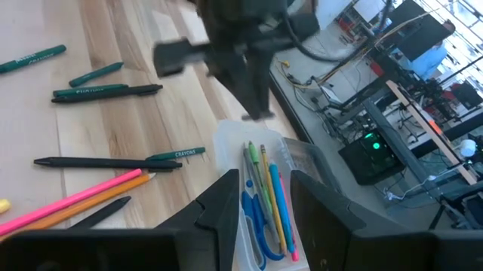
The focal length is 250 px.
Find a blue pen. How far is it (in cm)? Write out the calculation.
Location: (274, 169)
Endpoints: (272, 163), (292, 252)
Size in pixels = √((292 - 272)² + (252 - 163)²) = 91 px
Real size ≈ 13.3 cm
Depth = focal length × real size / size in pixels = 250 × 13.3 / 91 = 36.5 cm
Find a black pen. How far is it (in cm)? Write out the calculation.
Location: (141, 90)
Endpoints: (51, 101), (161, 88)
Size in pixels = √((161 - 51)² + (101 - 88)²) = 111 px
Real size ≈ 13.8 cm
Depth = focal length × real size / size in pixels = 250 × 13.8 / 111 = 31.1 cm
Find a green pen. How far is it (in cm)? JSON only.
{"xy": [32, 59], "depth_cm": 26.8}
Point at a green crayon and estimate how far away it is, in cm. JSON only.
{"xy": [89, 89], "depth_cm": 28.6}
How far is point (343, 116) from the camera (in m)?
3.295
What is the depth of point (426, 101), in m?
3.071
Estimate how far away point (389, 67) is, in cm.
292.2
